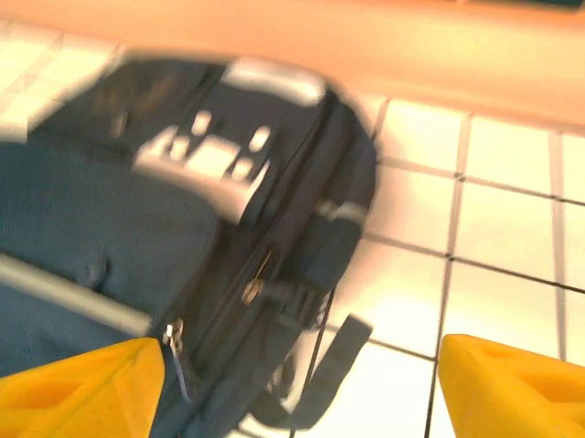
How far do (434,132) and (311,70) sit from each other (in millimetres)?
184

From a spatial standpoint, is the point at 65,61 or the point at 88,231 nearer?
the point at 88,231

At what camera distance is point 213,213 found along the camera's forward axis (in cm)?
24.0

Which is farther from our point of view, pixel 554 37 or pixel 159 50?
pixel 159 50

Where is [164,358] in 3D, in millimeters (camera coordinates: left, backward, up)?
(72, -202, -76)

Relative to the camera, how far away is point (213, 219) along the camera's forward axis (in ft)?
0.781

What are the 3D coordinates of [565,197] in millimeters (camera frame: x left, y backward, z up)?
(-288, -377, 27)

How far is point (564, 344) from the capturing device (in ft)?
1.004

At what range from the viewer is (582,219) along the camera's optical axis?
0.363 meters

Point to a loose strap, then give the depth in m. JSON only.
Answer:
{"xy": [338, 365], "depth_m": 0.305}

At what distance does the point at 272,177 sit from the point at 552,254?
0.925ft

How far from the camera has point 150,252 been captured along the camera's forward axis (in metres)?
0.221

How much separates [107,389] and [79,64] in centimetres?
59.5

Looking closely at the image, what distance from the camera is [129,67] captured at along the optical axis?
1.284ft

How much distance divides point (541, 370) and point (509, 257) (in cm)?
32.1

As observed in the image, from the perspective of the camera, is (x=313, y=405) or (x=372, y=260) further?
(x=372, y=260)

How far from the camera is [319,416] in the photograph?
0.936 feet

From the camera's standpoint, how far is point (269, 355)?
0.840ft
